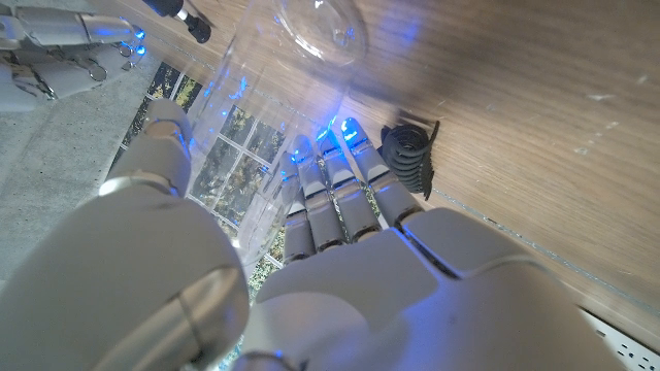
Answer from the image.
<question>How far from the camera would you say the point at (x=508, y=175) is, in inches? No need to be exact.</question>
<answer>7 in</answer>
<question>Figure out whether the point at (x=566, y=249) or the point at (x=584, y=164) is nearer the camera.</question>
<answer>The point at (x=584, y=164)</answer>
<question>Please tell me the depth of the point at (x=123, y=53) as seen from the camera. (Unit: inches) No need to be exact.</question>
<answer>9 in</answer>
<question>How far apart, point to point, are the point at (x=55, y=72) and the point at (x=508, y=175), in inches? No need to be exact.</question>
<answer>14 in</answer>
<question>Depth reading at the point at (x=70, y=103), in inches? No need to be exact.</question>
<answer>27 in</answer>
